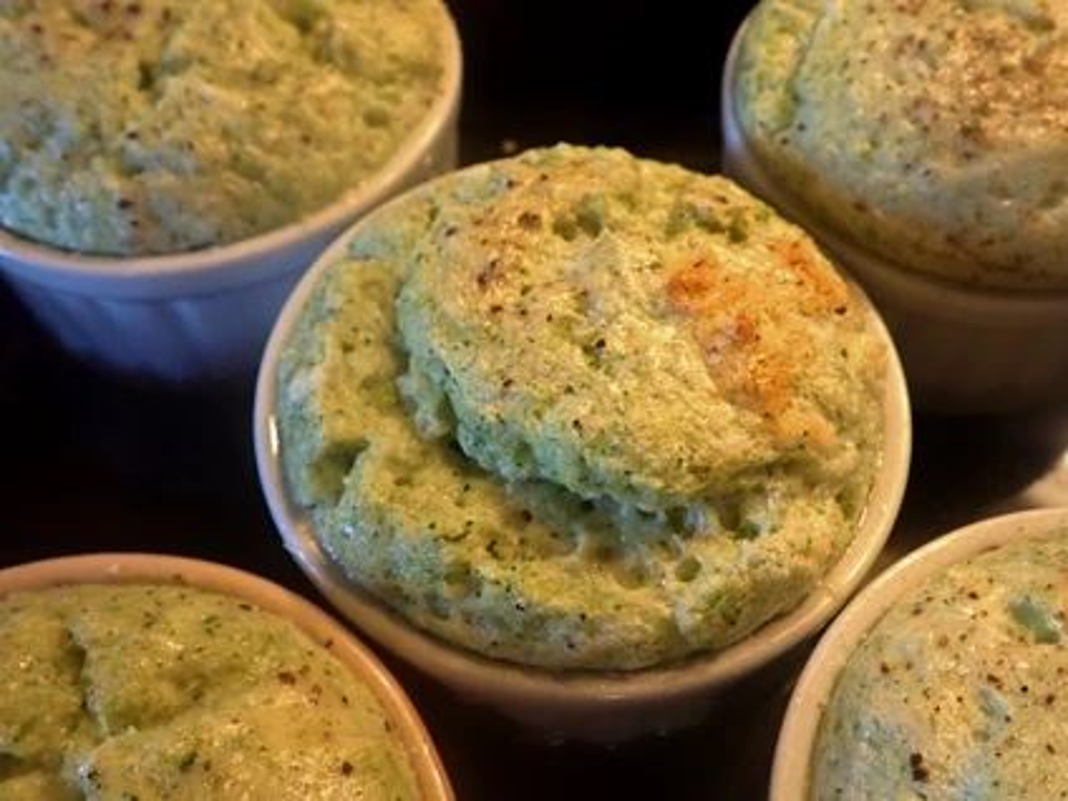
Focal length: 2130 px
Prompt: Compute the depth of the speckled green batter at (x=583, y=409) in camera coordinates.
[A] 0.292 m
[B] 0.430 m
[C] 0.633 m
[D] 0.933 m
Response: [A]

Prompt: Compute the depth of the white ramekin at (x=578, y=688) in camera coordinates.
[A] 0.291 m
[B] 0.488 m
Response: [A]

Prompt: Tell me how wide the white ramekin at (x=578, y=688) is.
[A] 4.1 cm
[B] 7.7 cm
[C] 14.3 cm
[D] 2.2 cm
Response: [B]

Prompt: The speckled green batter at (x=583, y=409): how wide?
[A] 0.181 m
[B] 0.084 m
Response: [B]

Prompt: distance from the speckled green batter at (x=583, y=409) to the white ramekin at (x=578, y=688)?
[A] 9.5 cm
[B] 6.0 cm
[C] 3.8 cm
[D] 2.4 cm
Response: [C]

